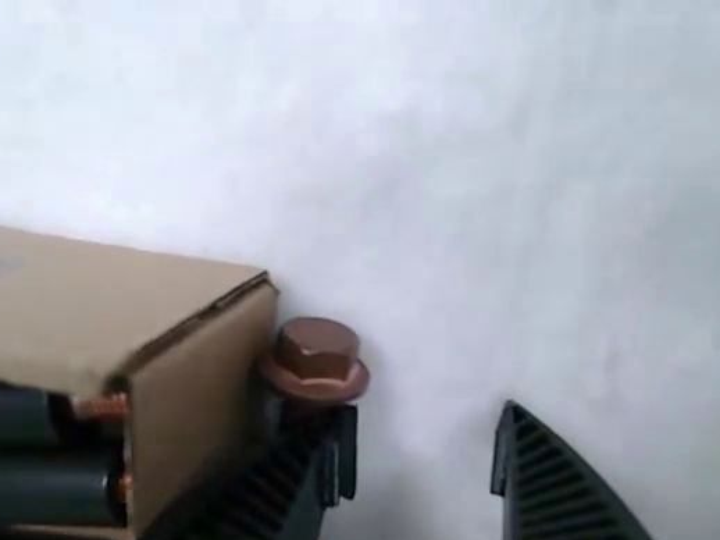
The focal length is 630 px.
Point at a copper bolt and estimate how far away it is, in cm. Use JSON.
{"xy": [316, 359], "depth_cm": 11.4}
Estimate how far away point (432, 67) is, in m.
0.115
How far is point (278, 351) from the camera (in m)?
0.119
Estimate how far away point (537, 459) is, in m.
0.111
